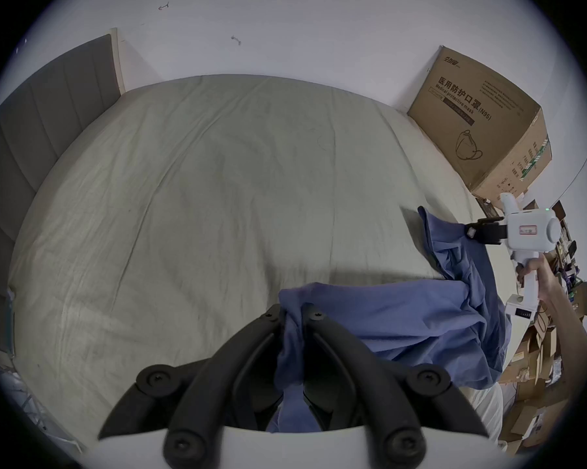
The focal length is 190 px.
What's the distance to the point at [154, 258] from the camera position?
a. 35.5 cm
b. 25.2 cm
c. 17.9 cm
d. 49.9 cm
c

What's the distance to the point at [315, 266] from the camera position?
a. 12.5 cm
b. 21.6 cm
c. 37.4 cm
b

What's the distance to the point at [423, 107] from the camera position?
a. 63.6 cm
b. 33.3 cm
c. 121.6 cm
d. 232.5 cm
a

What's the distance to the point at [277, 188] from the camera position?
a. 73.3 cm
b. 15.9 cm
c. 26.5 cm
d. 44.0 cm
c

What's the distance to the point at [166, 282] from the camera position?
a. 17.0 cm
b. 26.4 cm
c. 11.0 cm
a

